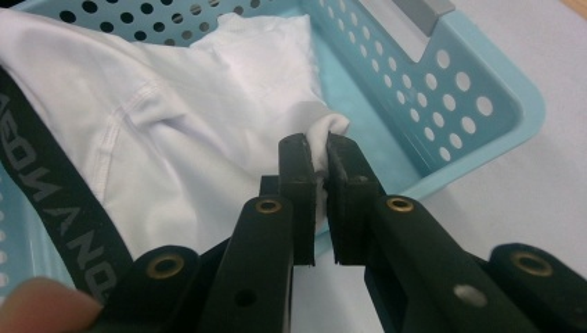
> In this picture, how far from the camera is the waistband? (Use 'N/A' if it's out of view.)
16.5 centimeters.
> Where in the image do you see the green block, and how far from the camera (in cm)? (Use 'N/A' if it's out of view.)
N/A
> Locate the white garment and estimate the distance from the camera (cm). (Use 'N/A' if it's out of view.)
(173, 131), 17.0 centimeters
